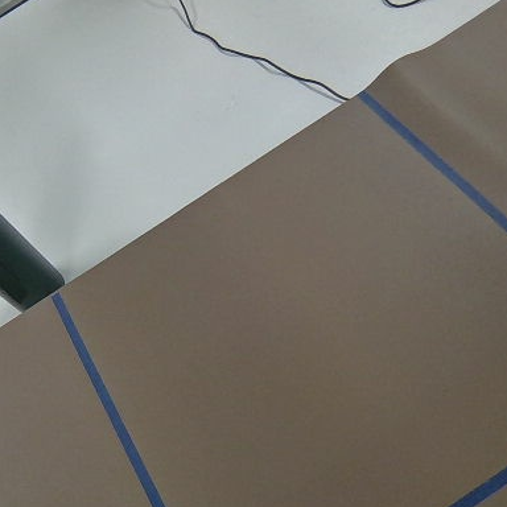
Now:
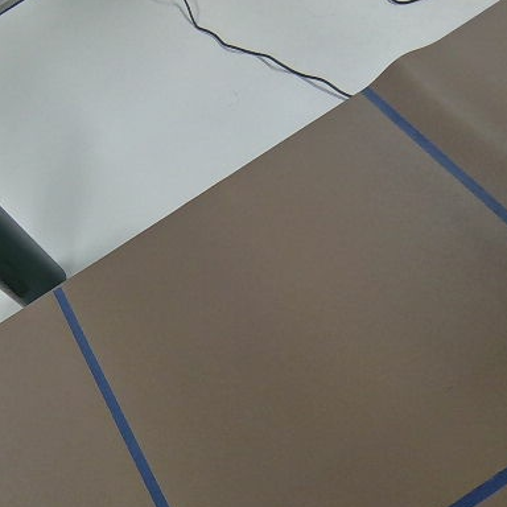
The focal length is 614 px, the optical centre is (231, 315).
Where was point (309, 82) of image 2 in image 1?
[306, 85]
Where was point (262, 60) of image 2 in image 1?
[258, 63]
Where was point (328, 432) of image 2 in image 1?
[325, 436]
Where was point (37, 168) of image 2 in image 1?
[35, 172]
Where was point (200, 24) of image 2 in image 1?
[196, 27]
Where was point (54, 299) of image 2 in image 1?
[52, 304]
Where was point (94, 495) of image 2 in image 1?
[93, 500]
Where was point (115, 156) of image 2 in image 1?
[113, 160]
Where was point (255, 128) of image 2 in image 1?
[252, 132]
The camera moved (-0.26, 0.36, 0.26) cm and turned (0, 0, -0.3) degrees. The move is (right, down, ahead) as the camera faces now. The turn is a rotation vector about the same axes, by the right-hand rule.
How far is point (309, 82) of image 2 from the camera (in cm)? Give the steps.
Same point in image 1: (306, 85)
Lens distortion: small
Without the rotation = (306, 85) rotated by (0, 0, 0.3) degrees = (307, 85)
Disparity in y = 85 - 82 = 3 px, too small to triangulate
Depth ≈ 84.1 cm
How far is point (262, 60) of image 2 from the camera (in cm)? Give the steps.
Same point in image 1: (258, 63)
Lens distortion: small
Without the rotation = (258, 63) rotated by (0, 0, 0.3) degrees = (259, 63)
Disparity in x = 259 - 262 = -3 px, too small to triangulate
Depth ≈ 88.3 cm
